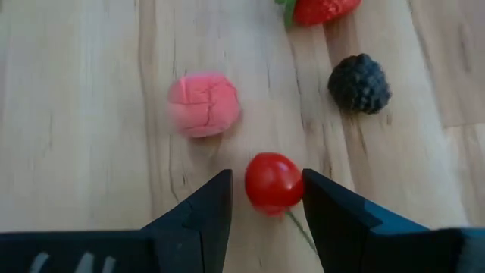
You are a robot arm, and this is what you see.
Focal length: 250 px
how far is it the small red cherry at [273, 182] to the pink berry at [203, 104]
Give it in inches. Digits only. 1.6
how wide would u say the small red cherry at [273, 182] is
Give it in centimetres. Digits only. 2.4
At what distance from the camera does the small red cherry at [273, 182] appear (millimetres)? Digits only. 96
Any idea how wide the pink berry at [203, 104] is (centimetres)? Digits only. 2.9
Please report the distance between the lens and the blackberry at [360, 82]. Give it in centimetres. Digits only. 10.2
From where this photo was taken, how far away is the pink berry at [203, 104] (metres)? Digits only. 0.100
